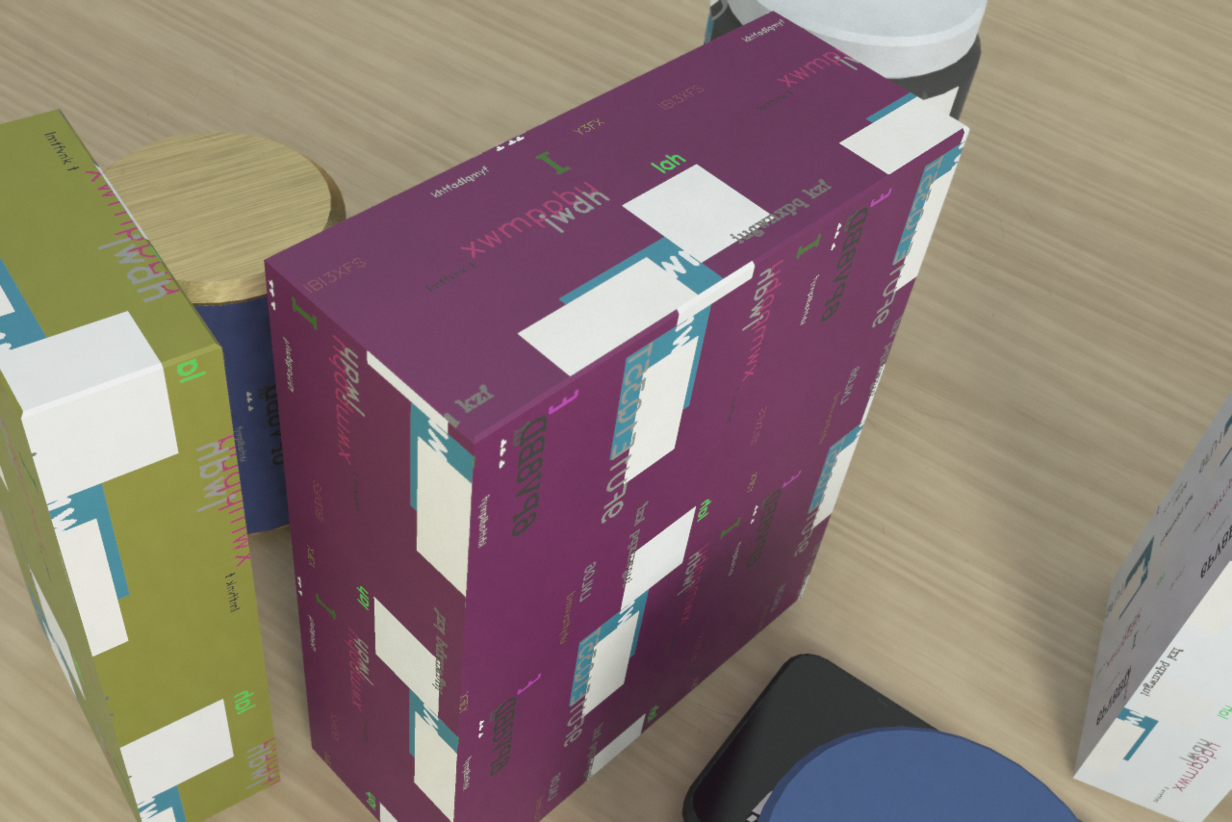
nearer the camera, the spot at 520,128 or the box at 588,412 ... the box at 588,412
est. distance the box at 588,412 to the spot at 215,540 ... 10cm
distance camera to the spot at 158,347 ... 26cm
